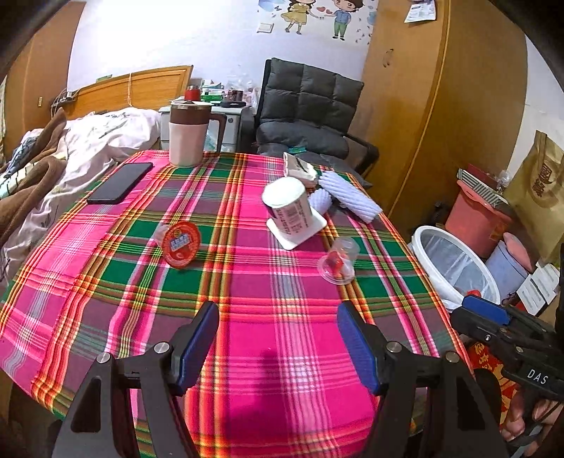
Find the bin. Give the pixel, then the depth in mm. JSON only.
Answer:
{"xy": [455, 264], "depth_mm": 392}

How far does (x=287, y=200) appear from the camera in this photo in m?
0.217

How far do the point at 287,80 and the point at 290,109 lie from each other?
0.134 metres

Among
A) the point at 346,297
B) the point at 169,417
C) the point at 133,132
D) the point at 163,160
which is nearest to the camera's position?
the point at 169,417

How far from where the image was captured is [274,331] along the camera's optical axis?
171 mm

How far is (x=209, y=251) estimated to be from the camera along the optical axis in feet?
0.754

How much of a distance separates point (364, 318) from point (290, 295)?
0.256ft

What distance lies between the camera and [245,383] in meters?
0.132

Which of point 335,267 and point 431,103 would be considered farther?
point 431,103

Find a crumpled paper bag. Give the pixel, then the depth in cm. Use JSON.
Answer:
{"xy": [298, 169], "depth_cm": 37.1}

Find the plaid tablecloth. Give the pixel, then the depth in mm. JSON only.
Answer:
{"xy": [247, 299], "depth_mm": 191}

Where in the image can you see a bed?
(71, 155)

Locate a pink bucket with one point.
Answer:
[476, 218]

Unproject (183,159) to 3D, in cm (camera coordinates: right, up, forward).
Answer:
(-19.3, 17.5, 37.9)

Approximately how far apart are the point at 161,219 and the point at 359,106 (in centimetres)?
123.4

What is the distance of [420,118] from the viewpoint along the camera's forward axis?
491 mm

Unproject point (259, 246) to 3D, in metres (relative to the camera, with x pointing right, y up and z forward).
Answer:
(-0.024, 0.001, 0.252)

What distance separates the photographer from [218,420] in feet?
0.346

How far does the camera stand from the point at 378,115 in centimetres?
77.8

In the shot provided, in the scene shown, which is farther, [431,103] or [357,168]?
[357,168]

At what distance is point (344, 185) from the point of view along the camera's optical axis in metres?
0.334

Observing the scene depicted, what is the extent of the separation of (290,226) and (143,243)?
0.173 meters

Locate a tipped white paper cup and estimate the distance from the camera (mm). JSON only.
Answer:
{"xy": [291, 211], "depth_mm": 223}
